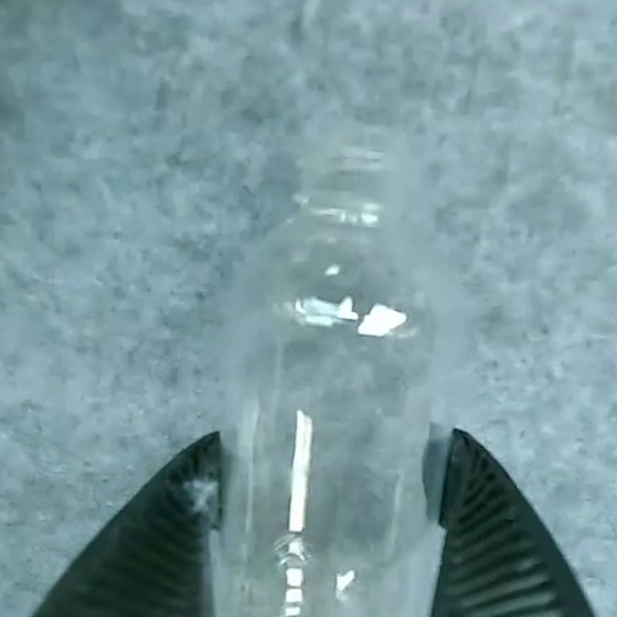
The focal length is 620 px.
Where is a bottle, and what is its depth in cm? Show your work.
Pixel: (329, 553)
Edges: (226, 395), (429, 395)
Span in the image = 429 − 226 = 203 px
True span ≈ 4.2 cm
Depth = focal length × true span ÷ span in the image = 620 × 4.2 ÷ 203 = 12.8 cm
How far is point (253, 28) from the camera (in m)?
0.11
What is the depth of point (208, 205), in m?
0.12
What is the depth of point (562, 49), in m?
0.11
